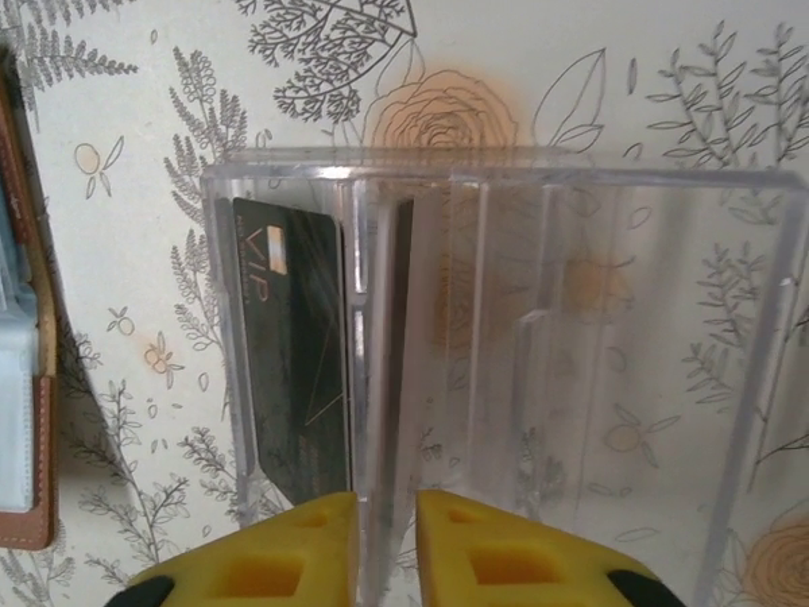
1. Does the card holder near <2, 319> lie left or right of the jaws?
left
2. Does the box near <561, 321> lie left or right of the jaws?
right
3. on the wrist cam picture how far up or down is the card holder near <2, 319> from where the fingers aim
(Unit: centimeters)
up by 0.2 cm
4. What's the gripper-frame vertical offset between the gripper's line and the box? (Unit: centimeters)
up by 0.7 cm
5. What's the approach distance from the fingertips to the card holder near <2, 319>? (Unit: centimeters)
about 7.8 cm
